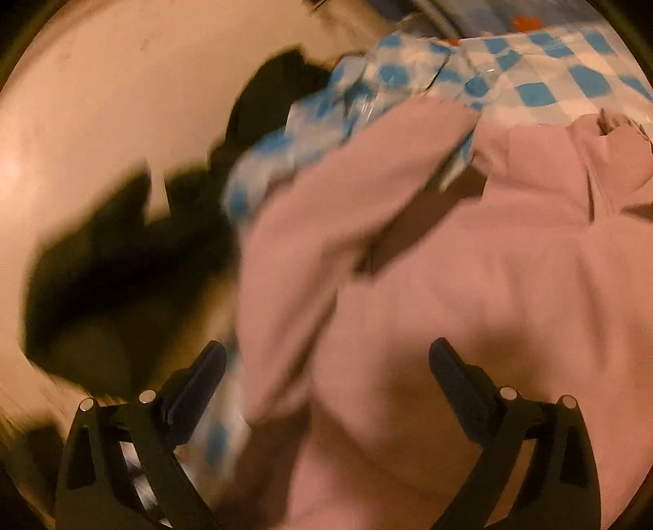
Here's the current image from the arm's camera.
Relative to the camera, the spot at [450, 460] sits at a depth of 0.103 m.
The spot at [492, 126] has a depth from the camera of 0.169 m.
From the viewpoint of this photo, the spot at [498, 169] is 0.171 m away.
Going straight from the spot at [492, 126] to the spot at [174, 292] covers 0.374 m.
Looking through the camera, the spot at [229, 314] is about 0.298 m away.
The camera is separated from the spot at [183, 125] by 0.542 m.
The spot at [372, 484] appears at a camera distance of 0.121 m.
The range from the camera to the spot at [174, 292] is 0.250 m.
